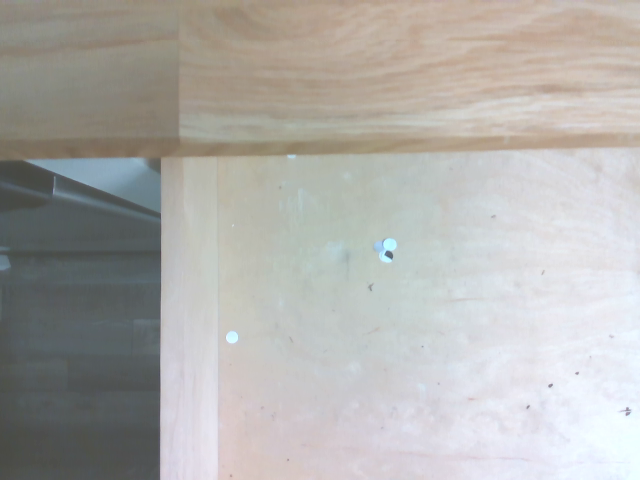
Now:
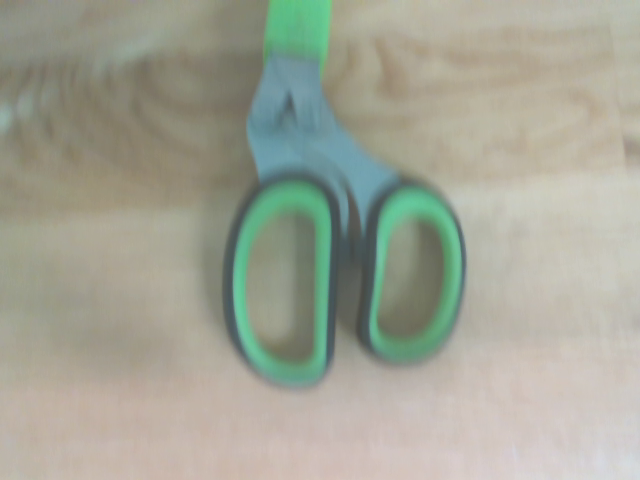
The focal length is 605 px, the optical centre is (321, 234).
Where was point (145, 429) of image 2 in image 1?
out of view
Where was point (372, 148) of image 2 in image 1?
out of view
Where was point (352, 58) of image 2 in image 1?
out of view
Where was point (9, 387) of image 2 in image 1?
out of view
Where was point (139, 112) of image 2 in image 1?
out of view
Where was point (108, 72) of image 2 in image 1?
out of view
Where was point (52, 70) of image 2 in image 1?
out of view
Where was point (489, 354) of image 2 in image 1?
out of view
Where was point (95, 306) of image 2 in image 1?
out of view
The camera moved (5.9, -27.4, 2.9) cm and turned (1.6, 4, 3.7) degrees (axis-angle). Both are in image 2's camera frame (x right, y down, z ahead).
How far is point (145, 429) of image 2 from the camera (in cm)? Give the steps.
In image 1: out of view, so can't triangulate
Estimated depth ≈ 19.7 cm
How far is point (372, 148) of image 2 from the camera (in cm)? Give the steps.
In image 1: out of view, so can't triangulate
Estimated depth ≈ 20.6 cm
